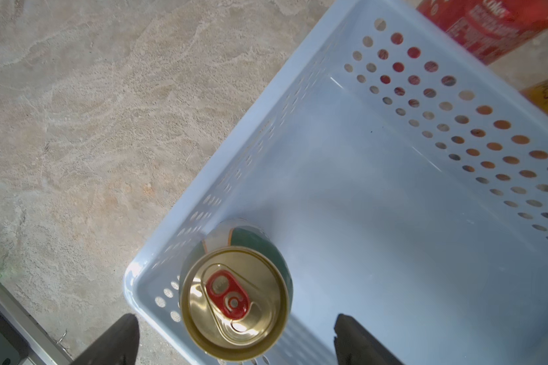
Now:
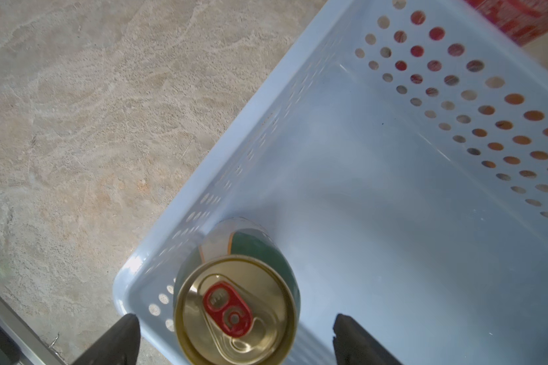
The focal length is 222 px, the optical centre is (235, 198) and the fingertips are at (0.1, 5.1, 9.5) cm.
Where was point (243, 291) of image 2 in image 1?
[241, 278]
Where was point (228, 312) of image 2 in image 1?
[228, 297]
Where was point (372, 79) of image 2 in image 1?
[360, 91]
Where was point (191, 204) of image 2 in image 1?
[194, 204]
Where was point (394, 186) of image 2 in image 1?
[384, 190]
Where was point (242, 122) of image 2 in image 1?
[241, 129]
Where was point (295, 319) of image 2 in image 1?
[287, 303]
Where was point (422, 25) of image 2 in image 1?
[401, 45]
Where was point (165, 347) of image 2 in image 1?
[171, 334]
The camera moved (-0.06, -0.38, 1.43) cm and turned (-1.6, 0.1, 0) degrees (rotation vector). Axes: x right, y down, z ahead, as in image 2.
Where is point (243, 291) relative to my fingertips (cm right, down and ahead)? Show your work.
Match in image 1: (241, 278)
Lens distortion: small
Corrected for the turn = (241, 278) rotated by (1.6, -0.1, 0) degrees = (241, 271)
Disparity in y = 271 - 291 = -20 px
Pixels from centre = 271 - 198 = 73 px
Depth = (focal length * move down - pixels from centre * move ahead) / disparity = (222 * (-0.38) - 73 * 1.43) / (-20) = (-84.36 - 104.39) / (-20) = -188.75 / (-20) = 9.4 cm
Right of the camera ≈ 0.3 cm
Down from the camera ≈ 3.6 cm
Offset = (right, down, depth) - fingertips = (0.3, 3.6, 9.4) - (0.1, 5.1, 9.5) = (0.2, -1.5, -0.1) cm
If I closed now, would that point be between the fingertips? maybe
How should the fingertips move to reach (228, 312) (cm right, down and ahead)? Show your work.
Match in image 1: (228, 297)
Lens distortion: small
Corrected for the turn = (228, 297) rotated by (1.6, -0.1, 0) degrees = (228, 290)
Disparity in y = 290 - 312 = -22 px
Pixels from centre = 290 - 198 = 92 px
Depth = (focal length * move down - pixels from centre * move ahead) / disparity = (222 * (-0.38) - 92 * 1.43) / (-22) = (-84.36 - 131.56) / (-22) = -215.92 / (-22) = 9.8 cm
Right of the camera ≈ -0.3 cm
Down from the camera ≈ 4.7 cm
Offset = (right, down, depth) - fingertips = (-0.3, 4.7, 9.8) - (0.1, 5.1, 9.5) = (-0.4, -0.4, 0.3) cm
If I closed now, would that point be between the fingertips? yes
